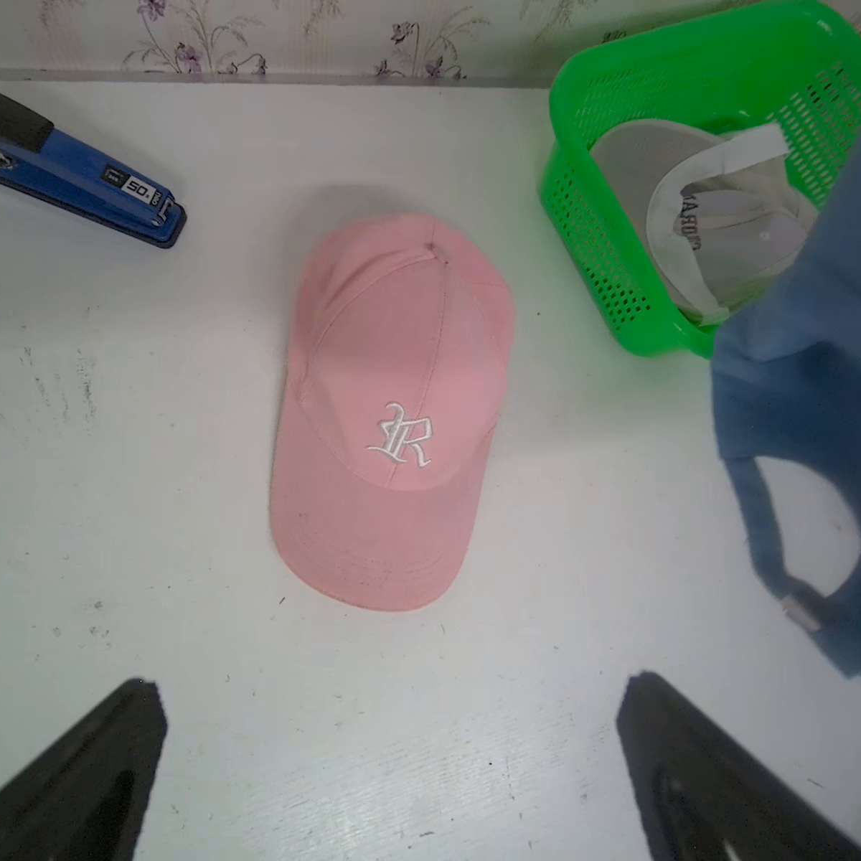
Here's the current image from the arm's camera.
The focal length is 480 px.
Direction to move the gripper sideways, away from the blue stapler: right.
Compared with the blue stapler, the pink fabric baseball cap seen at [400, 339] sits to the right in the photo.
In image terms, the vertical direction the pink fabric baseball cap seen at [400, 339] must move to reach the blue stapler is up.
